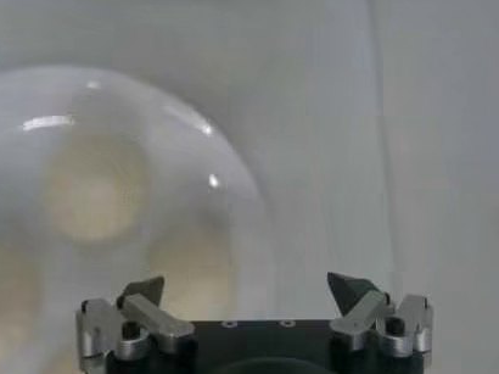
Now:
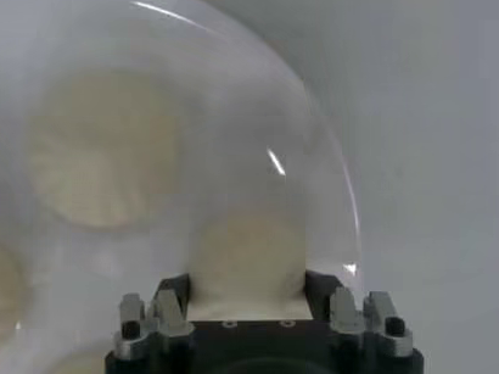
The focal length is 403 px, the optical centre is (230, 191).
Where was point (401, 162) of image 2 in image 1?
[294, 192]
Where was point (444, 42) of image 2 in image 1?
[314, 112]
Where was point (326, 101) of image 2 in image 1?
[242, 152]
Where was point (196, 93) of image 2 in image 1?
[156, 146]
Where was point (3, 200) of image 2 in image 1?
[18, 226]
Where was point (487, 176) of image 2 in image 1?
[351, 200]
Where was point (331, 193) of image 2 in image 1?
[251, 212]
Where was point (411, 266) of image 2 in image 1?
[309, 265]
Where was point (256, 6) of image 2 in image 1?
[191, 89]
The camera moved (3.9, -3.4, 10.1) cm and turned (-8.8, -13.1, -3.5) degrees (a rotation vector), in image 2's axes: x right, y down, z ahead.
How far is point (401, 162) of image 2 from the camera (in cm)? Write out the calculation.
Match in image 1: (294, 192)
Lens distortion: small
With the camera's turn undone = (294, 192) rotated by (8.8, 13.1, 3.5) degrees = (397, 135)
Shift in y = 135 - 162 = -27 px
Pixels from centre = 135 - 191 = -56 px
Depth = (focal length * move down - pixels from centre * move ahead) / shift = (403 * (-3.4) - (-56) * 10.1) / (-27) = (-1370.2 - (-565.6)) / (-27) = -804.6 / (-27) = 29.8 cm
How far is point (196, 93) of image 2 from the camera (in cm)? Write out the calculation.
Match in image 1: (156, 146)
Lens distortion: small
With the camera's turn undone = (156, 146) rotated by (8.8, 13.1, 3.5) degrees = (253, 81)
Shift in x = 253 - 196 = 57 px
Pixels from centre = 253 - 230 = 23 px
Depth = (focal length * move right - pixels from centre * move ahead) / shift = (403 * 3.9 - 23 * 10.1) / 57 = (1571.7 - 232.3) / 57 = 1339.4 / 57 = 23.5 cm
